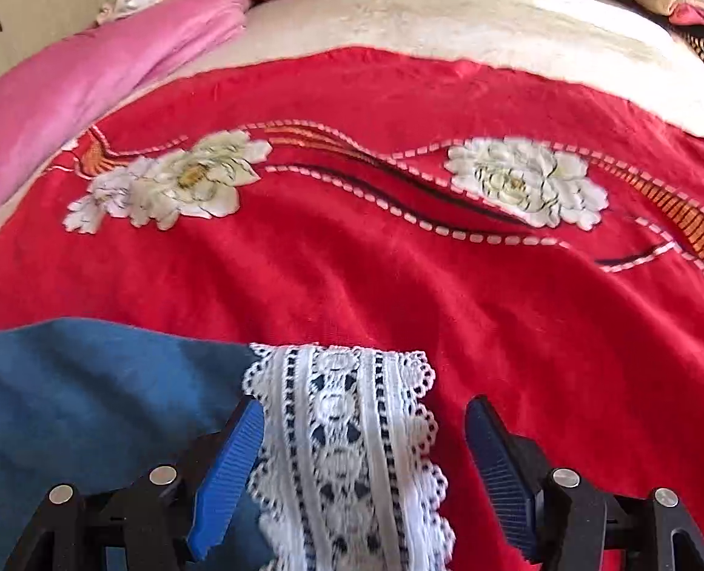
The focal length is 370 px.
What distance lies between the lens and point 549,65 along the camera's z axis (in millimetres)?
313

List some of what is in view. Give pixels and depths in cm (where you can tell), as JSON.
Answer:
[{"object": "pants", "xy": [57, 410], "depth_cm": 12.6}, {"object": "white lace hem", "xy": [355, 488]}, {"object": "pink blanket", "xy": [39, 126]}]

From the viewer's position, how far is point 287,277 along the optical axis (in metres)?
0.16

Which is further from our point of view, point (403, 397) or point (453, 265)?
point (453, 265)

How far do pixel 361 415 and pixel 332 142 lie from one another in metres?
0.18

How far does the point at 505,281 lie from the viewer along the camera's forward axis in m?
0.14

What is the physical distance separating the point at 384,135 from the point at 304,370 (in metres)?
0.17

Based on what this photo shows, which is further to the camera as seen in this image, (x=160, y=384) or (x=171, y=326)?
(x=171, y=326)

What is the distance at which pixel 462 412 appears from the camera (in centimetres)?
11.6

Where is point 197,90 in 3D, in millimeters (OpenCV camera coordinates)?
(-179, -230, 368)

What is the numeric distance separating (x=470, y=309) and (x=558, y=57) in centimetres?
39.8

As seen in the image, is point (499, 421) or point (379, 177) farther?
point (379, 177)

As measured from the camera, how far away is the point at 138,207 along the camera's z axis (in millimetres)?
229

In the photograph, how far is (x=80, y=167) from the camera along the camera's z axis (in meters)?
0.32

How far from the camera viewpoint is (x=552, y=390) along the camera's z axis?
116 mm

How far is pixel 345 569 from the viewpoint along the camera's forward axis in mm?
85

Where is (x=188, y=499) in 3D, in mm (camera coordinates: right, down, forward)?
(-35, 45, 64)

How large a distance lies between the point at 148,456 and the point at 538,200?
0.680 ft
